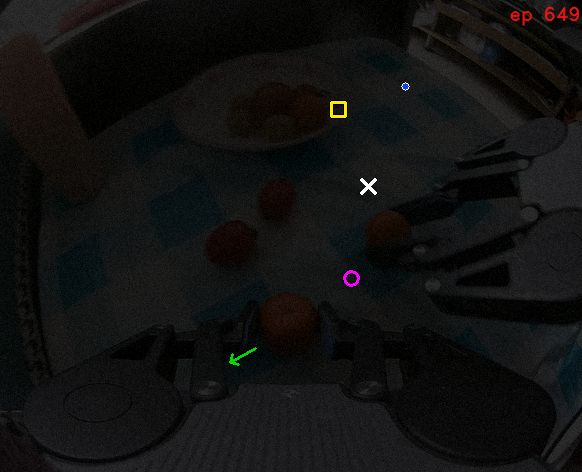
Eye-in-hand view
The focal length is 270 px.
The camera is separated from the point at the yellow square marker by 23.8 cm.
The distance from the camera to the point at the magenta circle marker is 18.5 cm.
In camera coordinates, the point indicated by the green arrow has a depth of 15.8 cm.
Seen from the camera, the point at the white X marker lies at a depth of 22.0 cm.
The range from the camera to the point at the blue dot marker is 29.4 cm.
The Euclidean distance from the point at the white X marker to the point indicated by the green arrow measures 17.3 cm.
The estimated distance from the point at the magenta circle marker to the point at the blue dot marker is 28.2 cm.
